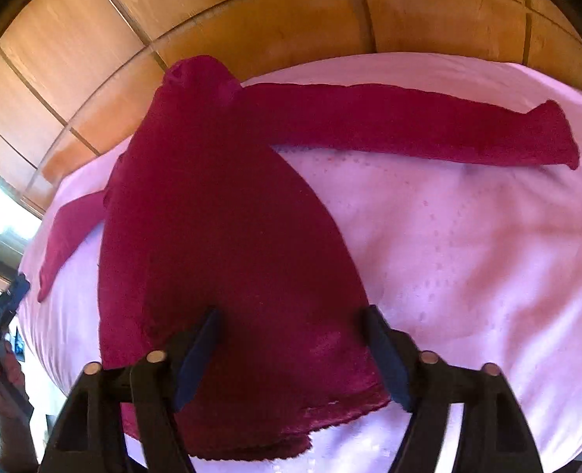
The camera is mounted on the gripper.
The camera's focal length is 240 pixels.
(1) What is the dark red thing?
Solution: It looks like a long-sleeved top or sweater laid out flat.
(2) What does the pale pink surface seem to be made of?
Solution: fabric
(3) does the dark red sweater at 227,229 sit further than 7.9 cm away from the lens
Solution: yes
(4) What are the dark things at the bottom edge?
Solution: gripper fingers
